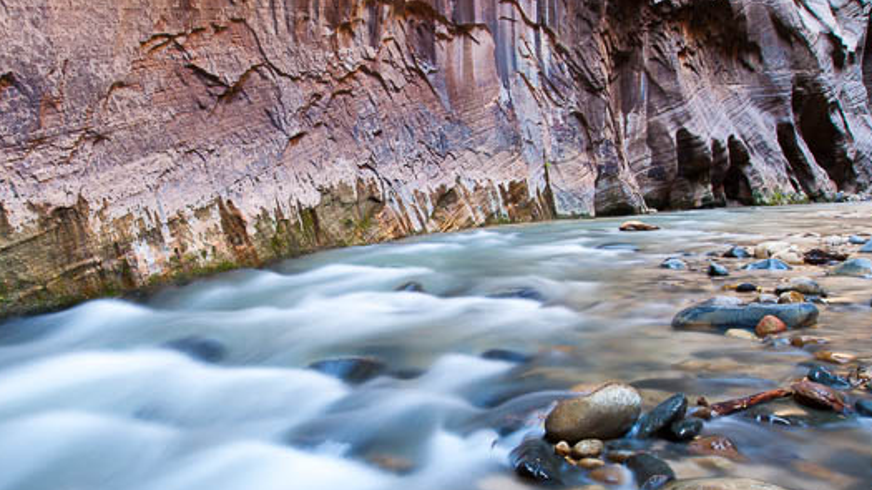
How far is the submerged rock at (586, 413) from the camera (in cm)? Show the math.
Opposite edges: (543, 433), (642, 400)
Actual size ~ 26.1 cm
Apparent size = sqrt((642 - 543)**2 + (433 - 400)**2) = 104 px
Focal length ~ 770 px
Depth = focal length * actual size / apparent size = 770 * 26.1 / 104 = 193.2 cm
